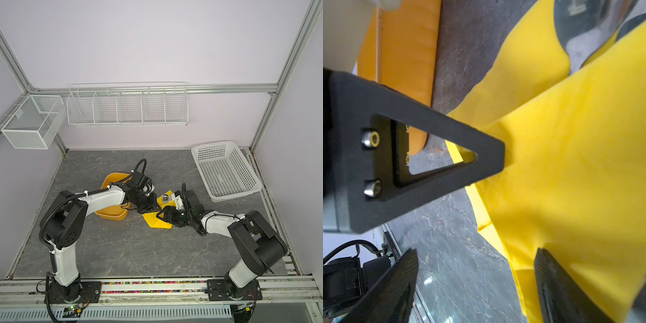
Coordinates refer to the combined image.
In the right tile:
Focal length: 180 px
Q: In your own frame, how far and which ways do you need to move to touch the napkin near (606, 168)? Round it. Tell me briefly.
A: It needs 6 cm to the right, 5 cm up and 1 cm forward.
